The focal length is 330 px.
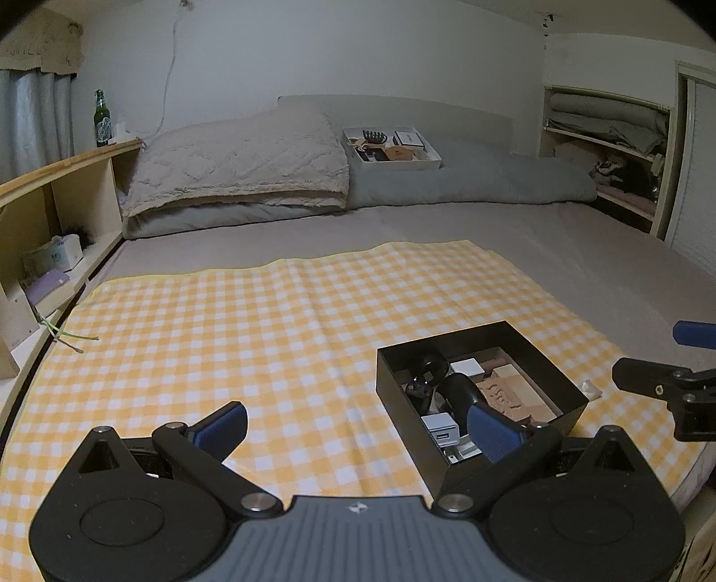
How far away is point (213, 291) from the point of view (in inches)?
25.17

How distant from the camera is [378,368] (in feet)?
1.33

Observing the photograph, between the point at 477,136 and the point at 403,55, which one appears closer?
the point at 403,55

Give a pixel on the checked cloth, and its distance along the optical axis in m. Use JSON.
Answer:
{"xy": [269, 323], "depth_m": 0.568}

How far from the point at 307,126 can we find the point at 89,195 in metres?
0.77

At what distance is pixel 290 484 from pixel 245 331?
30.1 centimetres

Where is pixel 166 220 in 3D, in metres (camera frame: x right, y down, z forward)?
(-0.589, -0.328, 0.873)

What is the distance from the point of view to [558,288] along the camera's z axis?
68.7 cm

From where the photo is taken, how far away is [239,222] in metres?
0.97

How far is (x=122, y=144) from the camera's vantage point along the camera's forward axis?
79.8cm

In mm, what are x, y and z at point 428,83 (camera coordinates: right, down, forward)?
(327, -1111, 1202)

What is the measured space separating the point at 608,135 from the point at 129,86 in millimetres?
2137

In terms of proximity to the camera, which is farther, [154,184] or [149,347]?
[154,184]

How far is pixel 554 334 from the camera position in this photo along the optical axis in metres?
0.54

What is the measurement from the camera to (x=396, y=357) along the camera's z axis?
419mm

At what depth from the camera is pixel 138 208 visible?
79.6 cm

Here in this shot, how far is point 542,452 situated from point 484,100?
5.918 ft

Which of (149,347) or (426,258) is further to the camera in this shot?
(426,258)
